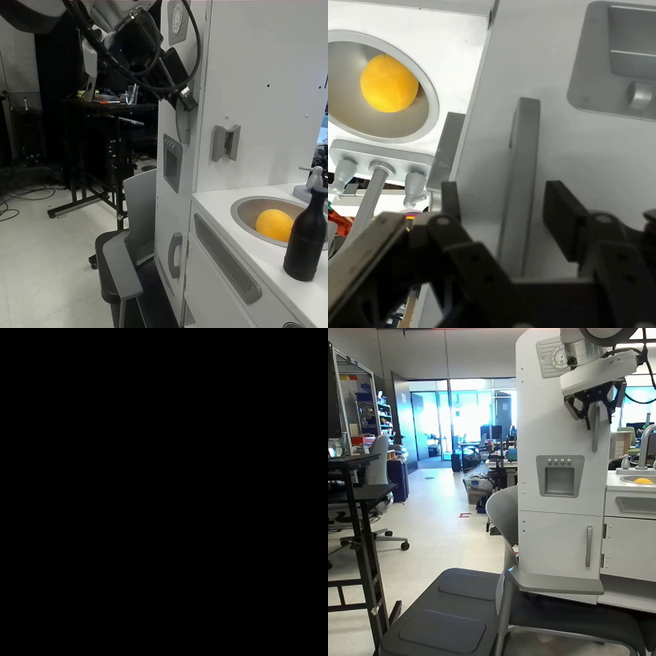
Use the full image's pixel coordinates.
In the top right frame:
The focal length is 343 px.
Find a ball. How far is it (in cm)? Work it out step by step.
Position in the image: (389, 83)
Edges: (363, 70), (413, 102)
Apparent span = sqrt((413 - 363)^2 + (102 - 70)^2) = 59 px
Actual span: about 6.4 cm
Distance from the camera = focal length * actual span / apparent span = 343 * 6.4 / 59 = 37.2 cm
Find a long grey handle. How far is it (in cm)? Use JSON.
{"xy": [521, 177], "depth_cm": 17.2}
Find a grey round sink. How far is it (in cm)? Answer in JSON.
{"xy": [332, 84], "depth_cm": 39.8}
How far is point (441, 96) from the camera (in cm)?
35.3
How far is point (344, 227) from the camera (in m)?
1.37
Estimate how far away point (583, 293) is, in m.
0.09
